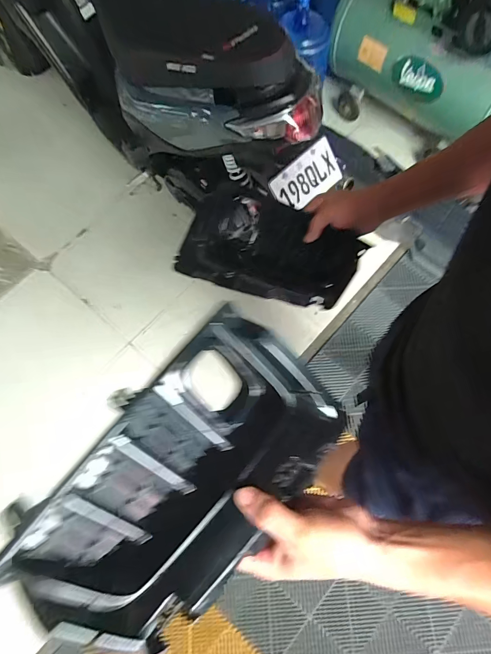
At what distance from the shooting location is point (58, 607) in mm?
217

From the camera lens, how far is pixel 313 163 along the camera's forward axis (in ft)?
3.412

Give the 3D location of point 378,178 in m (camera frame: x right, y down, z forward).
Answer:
(0.613, -0.652, 1.578)

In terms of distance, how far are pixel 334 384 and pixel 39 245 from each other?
5.105 ft

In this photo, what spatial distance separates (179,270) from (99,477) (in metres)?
0.351

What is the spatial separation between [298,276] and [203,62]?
632 millimetres

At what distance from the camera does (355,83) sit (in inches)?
70.16

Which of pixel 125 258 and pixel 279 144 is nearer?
pixel 279 144

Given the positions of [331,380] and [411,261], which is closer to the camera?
[331,380]

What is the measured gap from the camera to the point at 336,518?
265 mm

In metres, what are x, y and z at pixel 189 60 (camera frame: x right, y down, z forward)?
(-0.119, -0.606, 0.896)

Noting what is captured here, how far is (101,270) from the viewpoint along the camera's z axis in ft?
5.486

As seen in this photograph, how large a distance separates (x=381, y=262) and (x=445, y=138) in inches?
23.39

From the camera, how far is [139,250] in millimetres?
1724

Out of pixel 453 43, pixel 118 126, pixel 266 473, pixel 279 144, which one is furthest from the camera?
pixel 118 126

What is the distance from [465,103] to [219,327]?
172.1 cm

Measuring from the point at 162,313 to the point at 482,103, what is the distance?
1586mm

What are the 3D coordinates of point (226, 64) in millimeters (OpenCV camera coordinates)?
(-31, -576, 853)

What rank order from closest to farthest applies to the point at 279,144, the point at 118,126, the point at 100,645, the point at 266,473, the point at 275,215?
the point at 100,645
the point at 266,473
the point at 275,215
the point at 279,144
the point at 118,126

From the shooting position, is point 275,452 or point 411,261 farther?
point 411,261

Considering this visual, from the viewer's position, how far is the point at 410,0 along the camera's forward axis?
1.399m

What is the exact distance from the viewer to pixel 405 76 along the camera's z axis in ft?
4.866

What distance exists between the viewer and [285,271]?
0.556 meters
